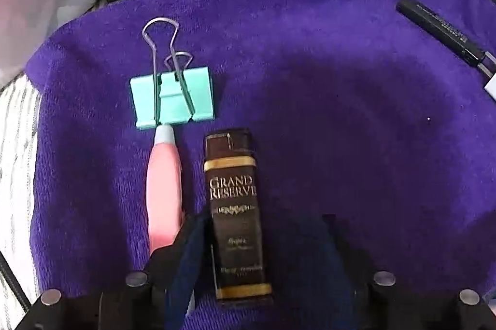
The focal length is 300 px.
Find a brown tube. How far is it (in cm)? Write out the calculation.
Location: (231, 163)
Opposite edges: (211, 217), (259, 211)
Span in pixels = √((259 - 211)² + (217 - 211)²) = 48 px
Real span ≈ 2.0 cm
Depth = focal length · real span / span in pixels = 300 · 2.0 / 48 = 12.5 cm
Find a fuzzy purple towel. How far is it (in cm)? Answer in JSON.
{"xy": [370, 126], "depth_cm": 15.0}
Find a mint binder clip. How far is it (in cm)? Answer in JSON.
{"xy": [177, 96], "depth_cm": 14.2}
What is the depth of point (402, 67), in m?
0.171
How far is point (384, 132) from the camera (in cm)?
14.8
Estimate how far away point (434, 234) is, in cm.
12.3
